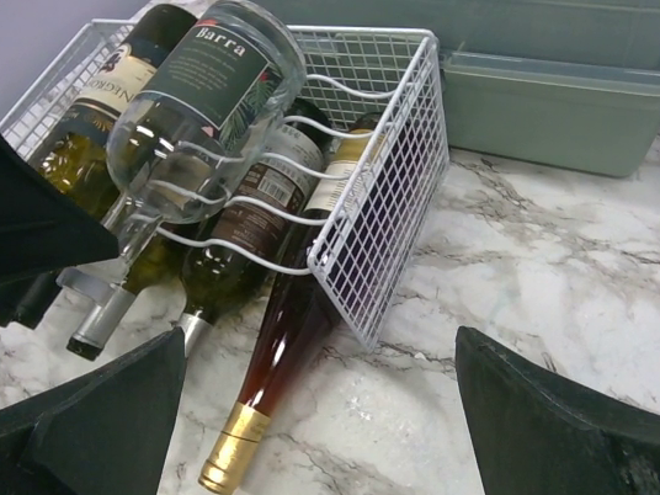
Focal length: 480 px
(1) How far past the fingertips, in the pointing direction, is the gold cap?
Options: 3.6 cm | 1.0 cm | 1.9 cm | 0.5 cm
Solution: 3.6 cm
(2) Gripper fingertips — closer to the green bottle seen at column 219, row 280 or the wine rack seen at column 362, row 69?
Options: the green bottle | the wine rack
Solution: the green bottle
(3) Operator check: the gold cap left or right of TCP?
Options: right | left
Solution: left
